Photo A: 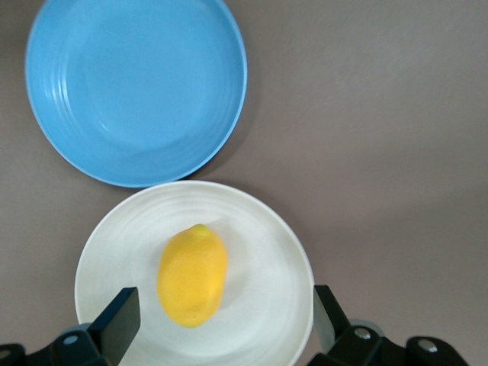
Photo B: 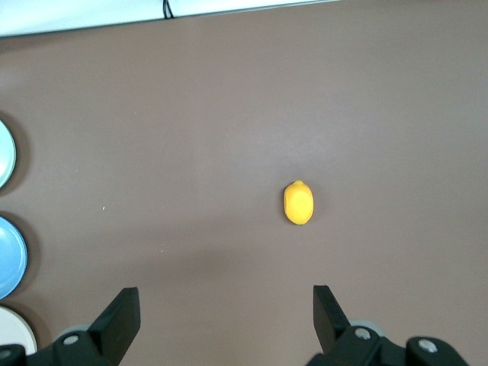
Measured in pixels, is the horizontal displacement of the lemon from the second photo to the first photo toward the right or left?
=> left
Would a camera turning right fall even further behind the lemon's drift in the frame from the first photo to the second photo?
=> no
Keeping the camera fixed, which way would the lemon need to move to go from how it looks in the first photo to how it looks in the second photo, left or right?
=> right
